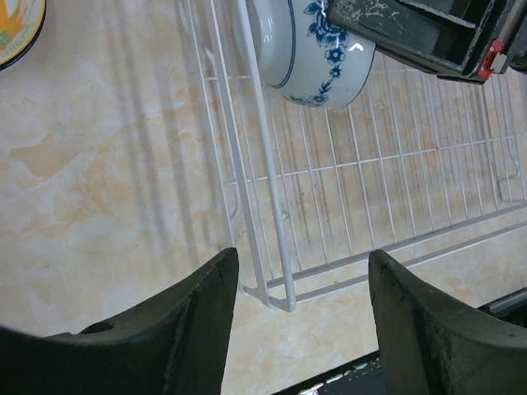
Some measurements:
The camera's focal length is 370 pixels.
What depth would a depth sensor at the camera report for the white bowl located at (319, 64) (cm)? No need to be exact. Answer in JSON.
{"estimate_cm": 21}

